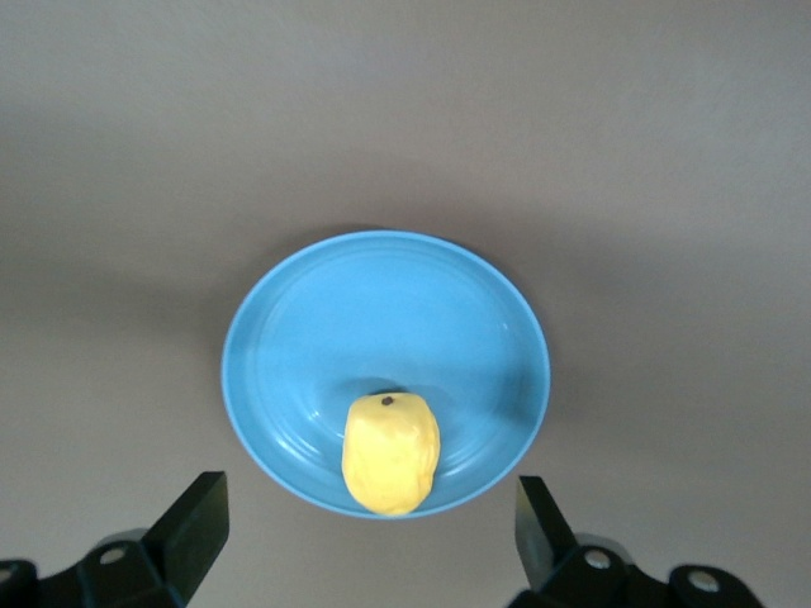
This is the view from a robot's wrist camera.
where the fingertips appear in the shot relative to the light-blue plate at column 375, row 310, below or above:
Below.
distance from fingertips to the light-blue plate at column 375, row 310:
15.0 cm.
